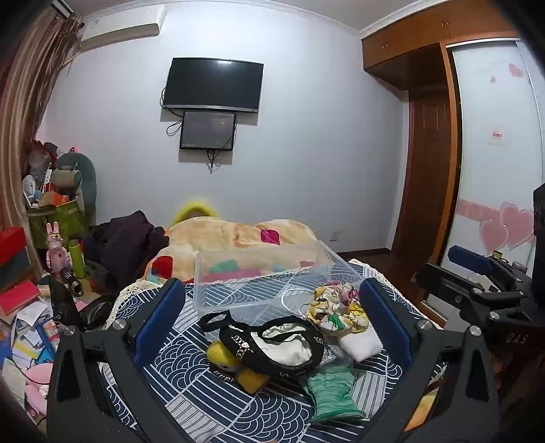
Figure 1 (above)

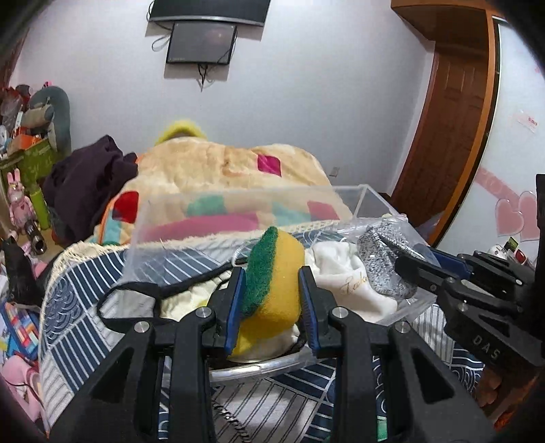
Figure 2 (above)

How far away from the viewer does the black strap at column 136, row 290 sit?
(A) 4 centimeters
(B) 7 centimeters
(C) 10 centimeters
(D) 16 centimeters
(C) 10 centimeters
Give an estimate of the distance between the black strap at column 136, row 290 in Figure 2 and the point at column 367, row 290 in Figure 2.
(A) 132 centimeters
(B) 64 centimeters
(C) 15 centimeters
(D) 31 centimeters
(C) 15 centimeters
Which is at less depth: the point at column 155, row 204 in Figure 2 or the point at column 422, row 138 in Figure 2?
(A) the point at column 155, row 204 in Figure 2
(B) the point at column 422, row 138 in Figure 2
(A) the point at column 155, row 204 in Figure 2
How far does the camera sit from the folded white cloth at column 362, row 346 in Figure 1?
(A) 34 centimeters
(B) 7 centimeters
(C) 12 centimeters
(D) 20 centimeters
(D) 20 centimeters
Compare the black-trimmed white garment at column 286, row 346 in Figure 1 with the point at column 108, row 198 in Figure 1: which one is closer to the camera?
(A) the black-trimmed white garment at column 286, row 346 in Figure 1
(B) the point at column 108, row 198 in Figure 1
(A) the black-trimmed white garment at column 286, row 346 in Figure 1
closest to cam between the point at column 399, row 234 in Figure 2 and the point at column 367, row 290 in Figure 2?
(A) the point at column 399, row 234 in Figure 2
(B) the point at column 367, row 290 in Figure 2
(B) the point at column 367, row 290 in Figure 2
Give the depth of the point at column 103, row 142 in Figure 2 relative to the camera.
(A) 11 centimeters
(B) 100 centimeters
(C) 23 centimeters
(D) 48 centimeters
(D) 48 centimeters
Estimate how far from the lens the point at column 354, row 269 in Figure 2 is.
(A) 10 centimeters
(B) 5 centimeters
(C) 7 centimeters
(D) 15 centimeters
(D) 15 centimeters
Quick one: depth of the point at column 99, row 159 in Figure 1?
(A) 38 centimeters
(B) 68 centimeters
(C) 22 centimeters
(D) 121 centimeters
(D) 121 centimeters
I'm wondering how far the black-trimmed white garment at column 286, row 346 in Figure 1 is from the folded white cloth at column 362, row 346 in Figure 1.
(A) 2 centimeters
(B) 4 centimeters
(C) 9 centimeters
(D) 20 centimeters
(C) 9 centimeters
